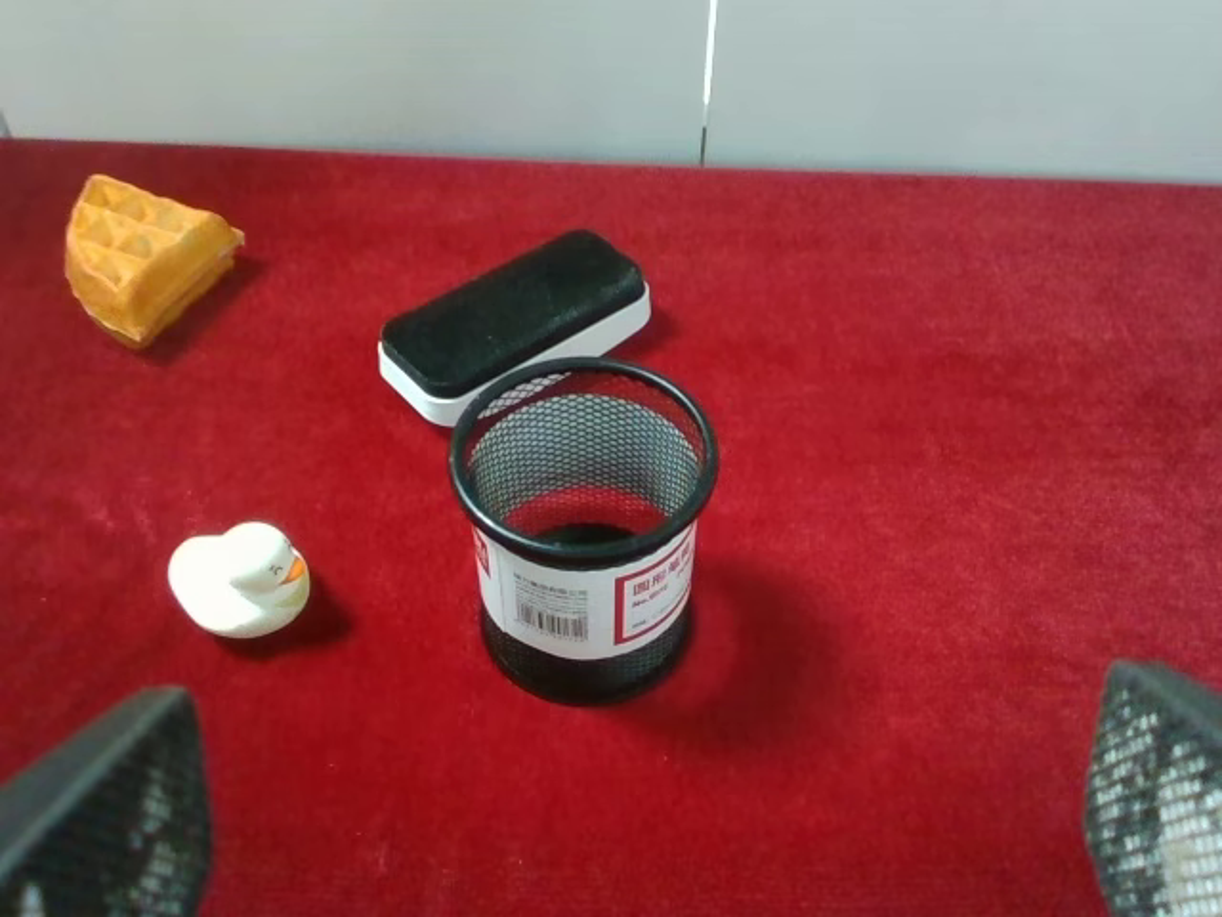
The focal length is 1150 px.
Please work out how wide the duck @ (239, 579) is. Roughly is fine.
5 cm
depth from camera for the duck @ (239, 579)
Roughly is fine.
42 cm
